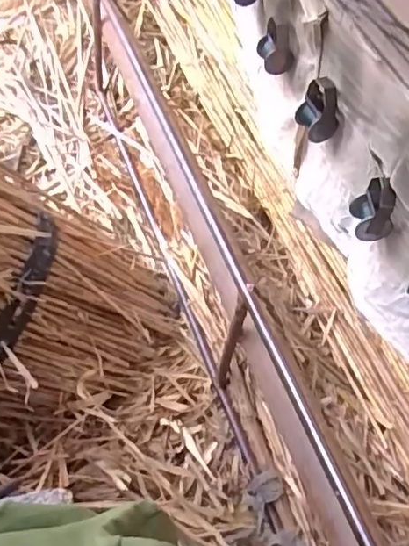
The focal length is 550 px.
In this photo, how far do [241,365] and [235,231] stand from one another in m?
0.320

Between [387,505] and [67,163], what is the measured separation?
1.026 m

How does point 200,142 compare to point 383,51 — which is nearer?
point 383,51

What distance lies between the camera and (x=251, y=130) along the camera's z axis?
4.873ft

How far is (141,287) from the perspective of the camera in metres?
1.112

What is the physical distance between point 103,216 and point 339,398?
0.655 metres

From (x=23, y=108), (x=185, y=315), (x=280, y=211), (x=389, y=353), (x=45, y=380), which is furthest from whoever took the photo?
(x=23, y=108)

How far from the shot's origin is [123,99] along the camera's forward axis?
150.1cm

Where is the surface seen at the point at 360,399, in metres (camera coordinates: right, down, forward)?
(0.294, 0.240, 1.022)

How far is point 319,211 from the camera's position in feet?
2.710

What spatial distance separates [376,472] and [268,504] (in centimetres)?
19.4

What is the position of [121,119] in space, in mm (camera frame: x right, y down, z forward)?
(-221, -412, 1512)

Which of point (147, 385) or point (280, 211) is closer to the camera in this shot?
point (147, 385)

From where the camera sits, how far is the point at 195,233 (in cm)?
106.5

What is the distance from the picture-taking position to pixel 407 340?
0.703 metres

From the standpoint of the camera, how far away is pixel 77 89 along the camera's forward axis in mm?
1588

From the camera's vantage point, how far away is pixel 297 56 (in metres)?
0.815

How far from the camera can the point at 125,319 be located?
1033mm

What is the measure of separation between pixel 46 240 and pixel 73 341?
0.175 meters

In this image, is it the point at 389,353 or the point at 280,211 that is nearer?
the point at 389,353

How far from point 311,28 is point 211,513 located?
2.478 ft

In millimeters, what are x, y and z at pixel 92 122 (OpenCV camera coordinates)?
(-280, -379, 1420)

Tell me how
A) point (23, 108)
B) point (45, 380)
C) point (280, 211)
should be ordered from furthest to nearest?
point (23, 108) → point (280, 211) → point (45, 380)
